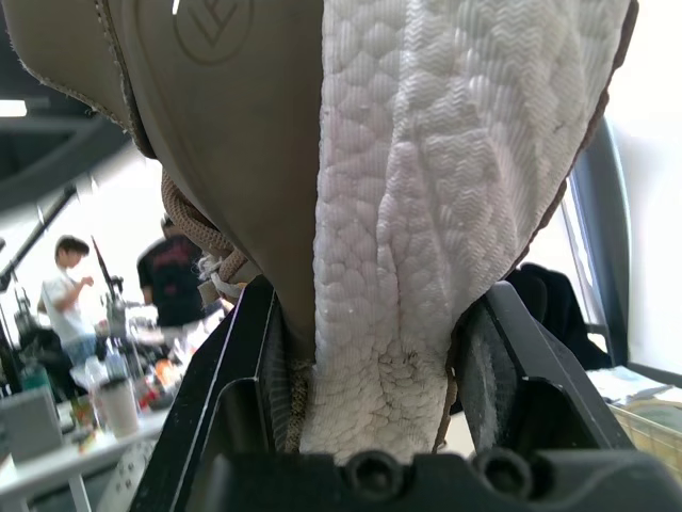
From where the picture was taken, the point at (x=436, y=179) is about 61 millimetres away.
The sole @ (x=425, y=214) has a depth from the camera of 62 millimetres.
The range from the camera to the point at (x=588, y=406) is 61 millimetres.
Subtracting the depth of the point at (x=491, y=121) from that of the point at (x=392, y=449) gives 39 millimetres.
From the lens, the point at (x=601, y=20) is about 61 millimetres away.
